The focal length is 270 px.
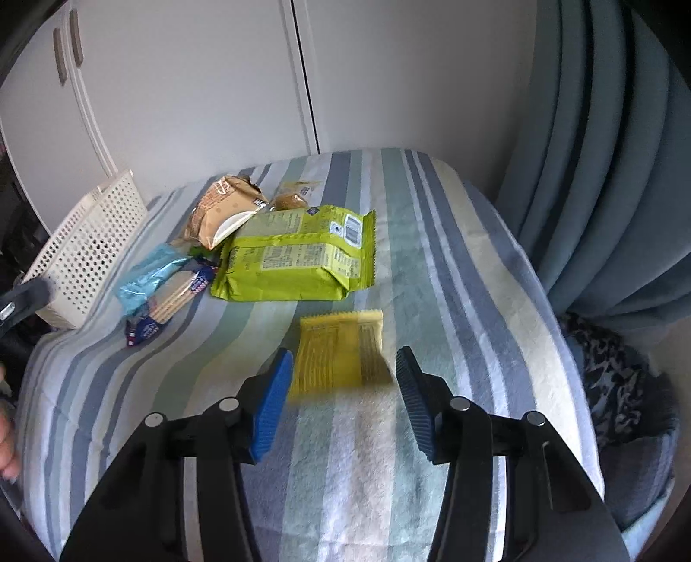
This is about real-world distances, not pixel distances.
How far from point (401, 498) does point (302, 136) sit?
46.2 centimetres

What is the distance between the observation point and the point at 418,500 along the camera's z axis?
86 millimetres

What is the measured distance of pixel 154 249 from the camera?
0.924 ft

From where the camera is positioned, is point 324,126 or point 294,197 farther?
point 324,126

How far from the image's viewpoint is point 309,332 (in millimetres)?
161

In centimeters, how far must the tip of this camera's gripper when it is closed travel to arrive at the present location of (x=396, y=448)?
5.1

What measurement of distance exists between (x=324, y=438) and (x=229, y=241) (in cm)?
18.7

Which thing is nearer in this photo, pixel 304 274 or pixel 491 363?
pixel 491 363

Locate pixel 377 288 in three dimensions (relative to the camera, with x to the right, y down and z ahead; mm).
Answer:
(27, 2, 217)

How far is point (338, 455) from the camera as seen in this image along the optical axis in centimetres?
10.7

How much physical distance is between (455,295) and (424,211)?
12.8 cm

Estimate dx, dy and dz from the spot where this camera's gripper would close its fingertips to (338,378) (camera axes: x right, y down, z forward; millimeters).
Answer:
(-4, 13, 7)

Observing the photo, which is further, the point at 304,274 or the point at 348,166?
the point at 348,166

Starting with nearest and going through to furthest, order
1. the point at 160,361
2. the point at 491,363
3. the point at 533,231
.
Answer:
the point at 491,363, the point at 160,361, the point at 533,231

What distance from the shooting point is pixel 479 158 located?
1.347 ft

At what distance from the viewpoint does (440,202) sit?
292 mm

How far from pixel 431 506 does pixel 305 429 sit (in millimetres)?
72

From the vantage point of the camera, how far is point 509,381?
4.58 inches

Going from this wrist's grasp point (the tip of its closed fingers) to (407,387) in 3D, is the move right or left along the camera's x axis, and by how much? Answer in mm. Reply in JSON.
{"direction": "right", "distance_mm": 23}

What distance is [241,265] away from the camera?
0.202 metres

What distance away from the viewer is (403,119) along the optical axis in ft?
1.197

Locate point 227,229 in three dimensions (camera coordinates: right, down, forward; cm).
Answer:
(-10.2, -4.9, 21.4)

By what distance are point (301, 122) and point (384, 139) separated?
0.460 feet

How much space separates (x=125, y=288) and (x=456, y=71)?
53.9cm

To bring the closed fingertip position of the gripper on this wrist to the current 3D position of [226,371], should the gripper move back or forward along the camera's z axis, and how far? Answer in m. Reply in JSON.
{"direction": "forward", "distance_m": 0.021}

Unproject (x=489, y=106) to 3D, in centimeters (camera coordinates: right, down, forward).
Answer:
(24.9, -30.7, 32.9)

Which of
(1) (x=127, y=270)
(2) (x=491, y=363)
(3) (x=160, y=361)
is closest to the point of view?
(2) (x=491, y=363)
